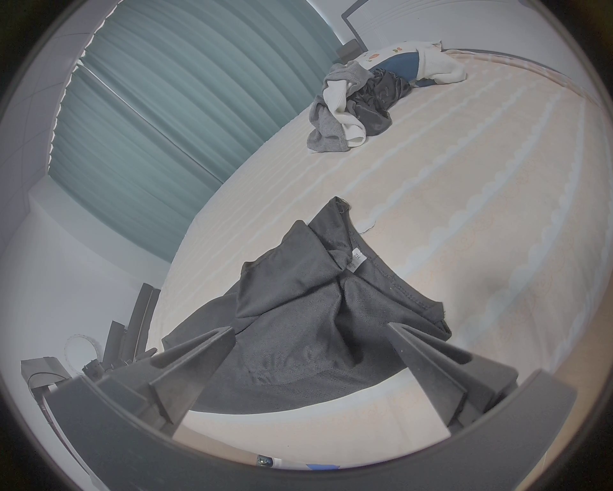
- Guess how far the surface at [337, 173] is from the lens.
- about 0.280 metres
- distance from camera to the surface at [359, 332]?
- about 0.121 metres
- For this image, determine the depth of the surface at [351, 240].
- about 0.187 metres
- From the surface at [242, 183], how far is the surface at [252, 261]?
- about 0.573 metres
